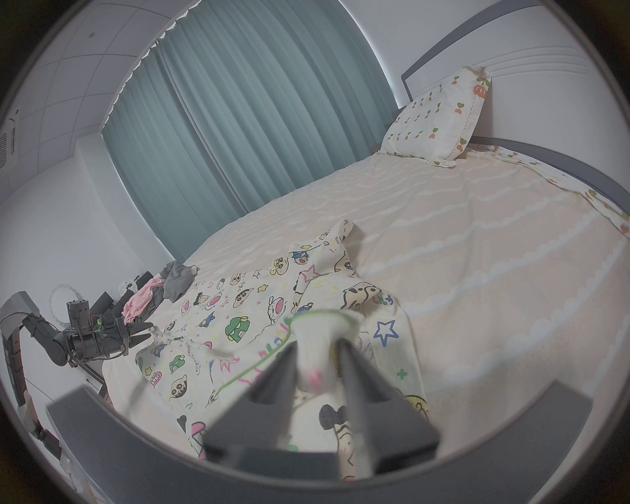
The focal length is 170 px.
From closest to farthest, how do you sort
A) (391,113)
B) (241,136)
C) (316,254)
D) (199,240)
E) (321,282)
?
(321,282)
(316,254)
(391,113)
(241,136)
(199,240)

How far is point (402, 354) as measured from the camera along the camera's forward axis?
0.390 feet

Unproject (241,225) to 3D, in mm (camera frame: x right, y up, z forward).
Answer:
(-478, 179, 1063)

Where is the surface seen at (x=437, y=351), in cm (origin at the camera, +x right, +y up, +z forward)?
(10.1, -8.1, 10.9)

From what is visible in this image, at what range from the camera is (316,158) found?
136.6cm

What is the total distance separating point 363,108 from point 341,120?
0.716ft

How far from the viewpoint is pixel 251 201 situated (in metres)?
1.622

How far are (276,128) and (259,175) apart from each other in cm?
45.1

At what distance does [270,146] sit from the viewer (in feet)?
4.341

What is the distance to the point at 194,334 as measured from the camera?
27.7cm

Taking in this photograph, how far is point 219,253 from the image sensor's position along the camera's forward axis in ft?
2.439

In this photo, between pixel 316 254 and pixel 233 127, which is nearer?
pixel 316 254

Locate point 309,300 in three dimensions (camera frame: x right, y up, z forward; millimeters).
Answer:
(-5, -51, 177)

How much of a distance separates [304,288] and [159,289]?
887mm

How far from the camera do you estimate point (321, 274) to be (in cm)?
21.5

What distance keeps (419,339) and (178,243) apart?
274.5cm

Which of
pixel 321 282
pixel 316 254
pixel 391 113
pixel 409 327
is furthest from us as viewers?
pixel 391 113

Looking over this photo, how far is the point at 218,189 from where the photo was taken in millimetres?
1557

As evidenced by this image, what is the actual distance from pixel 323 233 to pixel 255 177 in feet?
4.658

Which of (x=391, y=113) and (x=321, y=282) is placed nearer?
(x=321, y=282)

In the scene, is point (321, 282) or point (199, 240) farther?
point (199, 240)

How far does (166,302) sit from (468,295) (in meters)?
0.926

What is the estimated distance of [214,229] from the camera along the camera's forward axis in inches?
72.10
